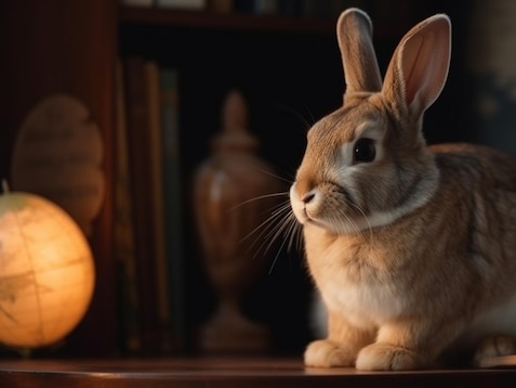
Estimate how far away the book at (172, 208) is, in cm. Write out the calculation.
Opposite edges: (169, 68), (176, 348)
True size ≈ 32.0 cm
Apparent size = sqrt((176 - 169)^2 + (348 - 68)^2) = 280 px
Focal length ≈ 1620 px
Distance from the camera = focal length * true size / apparent size = 1620 * 32.0 / 280 = 185.1 cm
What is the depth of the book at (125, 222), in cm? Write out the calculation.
Opposite edges: (116, 61), (135, 351)
True size ≈ 32.4 cm
Apparent size = sqrt((135 - 116)^2 + (351 - 61)^2) = 291 px
Distance from the camera = focal length * true size / apparent size = 1620 * 32.4 / 291 = 180.4 cm
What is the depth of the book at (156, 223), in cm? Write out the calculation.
Opposite edges: (150, 61), (163, 351)
True size ≈ 32.8 cm
Apparent size = sqrt((163 - 150)^2 + (351 - 61)^2) = 290 px
Distance from the camera = focal length * true size / apparent size = 1620 * 32.8 / 290 = 183.2 cm
